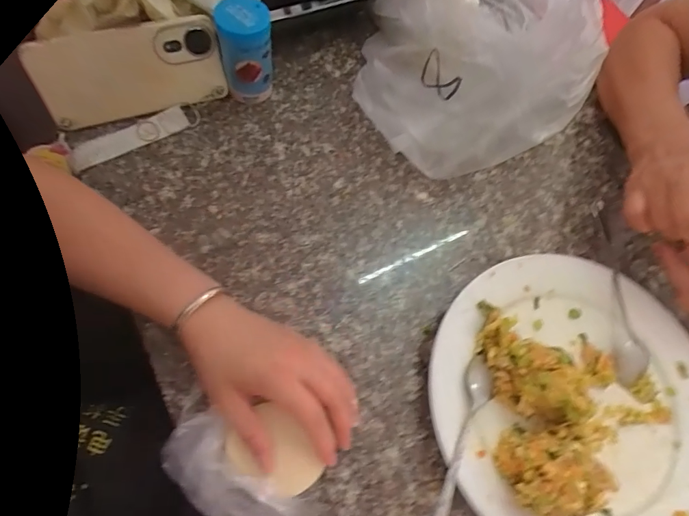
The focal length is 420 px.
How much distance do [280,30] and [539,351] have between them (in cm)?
42.0

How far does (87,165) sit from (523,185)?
1.456 ft

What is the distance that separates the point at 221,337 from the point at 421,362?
17.1 cm

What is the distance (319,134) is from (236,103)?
3.72 inches

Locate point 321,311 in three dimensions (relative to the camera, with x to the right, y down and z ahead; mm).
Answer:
(-21, 47, 373)

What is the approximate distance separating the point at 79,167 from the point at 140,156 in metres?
0.058

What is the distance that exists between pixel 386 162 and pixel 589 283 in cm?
22.7

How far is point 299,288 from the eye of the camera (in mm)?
379

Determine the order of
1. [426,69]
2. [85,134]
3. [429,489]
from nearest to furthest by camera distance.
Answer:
1. [429,489]
2. [426,69]
3. [85,134]

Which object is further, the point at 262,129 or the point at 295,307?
the point at 262,129

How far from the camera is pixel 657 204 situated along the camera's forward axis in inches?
13.46

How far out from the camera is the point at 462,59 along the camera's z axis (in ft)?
1.218

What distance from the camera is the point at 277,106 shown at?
455mm

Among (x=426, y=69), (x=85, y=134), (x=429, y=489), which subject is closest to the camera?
(x=429, y=489)

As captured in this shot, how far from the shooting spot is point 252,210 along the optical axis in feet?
1.330

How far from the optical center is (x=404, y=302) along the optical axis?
0.387 meters

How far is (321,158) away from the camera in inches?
17.19

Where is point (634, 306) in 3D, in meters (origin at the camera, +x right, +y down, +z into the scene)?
(0.267, 0.045, 0.388)

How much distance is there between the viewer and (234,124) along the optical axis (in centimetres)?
44.1

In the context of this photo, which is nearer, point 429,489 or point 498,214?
point 429,489

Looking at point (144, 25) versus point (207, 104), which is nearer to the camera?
point (144, 25)

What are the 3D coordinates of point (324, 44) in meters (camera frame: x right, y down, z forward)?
(-0.023, -0.253, 0.500)

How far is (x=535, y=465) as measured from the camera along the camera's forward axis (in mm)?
300
